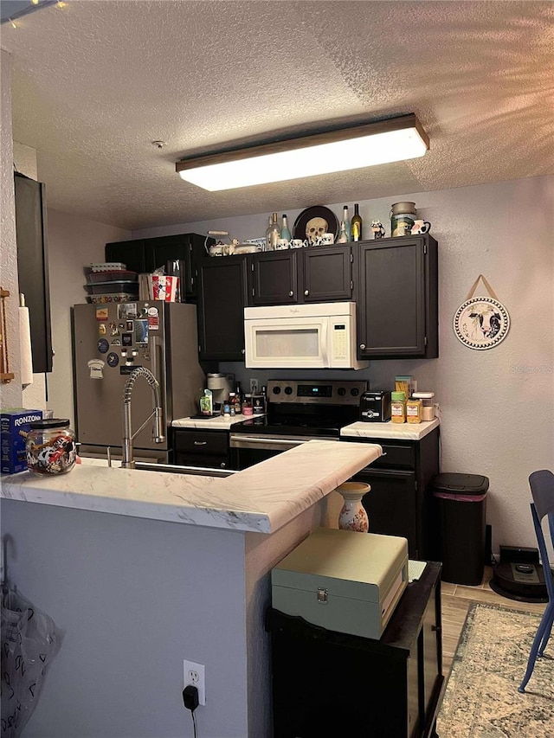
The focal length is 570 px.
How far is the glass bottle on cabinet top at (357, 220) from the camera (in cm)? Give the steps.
Endpoints: (356, 203), (356, 242)
Physical span ≈ 26.9 cm
Span in pixels = 242 - 203 = 39 px
Depth = focal length * physical span / span in pixels = 570 * 26.9 / 39 = 393.2 cm
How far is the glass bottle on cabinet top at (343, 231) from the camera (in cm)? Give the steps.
Endpoints: (342, 221), (342, 243)
Physical span ≈ 16.0 cm
Span in pixels = 243 - 221 = 22 px
Depth = focal length * physical span / span in pixels = 570 * 16.0 / 22 = 414.5 cm
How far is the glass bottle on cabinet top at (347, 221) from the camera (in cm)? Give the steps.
Endpoints: (345, 205), (347, 241)
Physical span ≈ 25.3 cm
Span in pixels = sqrt((347 - 345)^2 + (241 - 205)^2) = 36 px
Depth = focal length * physical span / span in pixels = 570 * 25.3 / 36 = 400.6 cm
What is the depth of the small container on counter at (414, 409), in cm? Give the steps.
Endpoints: (413, 398), (413, 423)
Physical span ≈ 16.7 cm
Span in pixels = 423 - 398 = 25 px
Depth = focal length * physical span / span in pixels = 570 * 16.7 / 25 = 380.8 cm
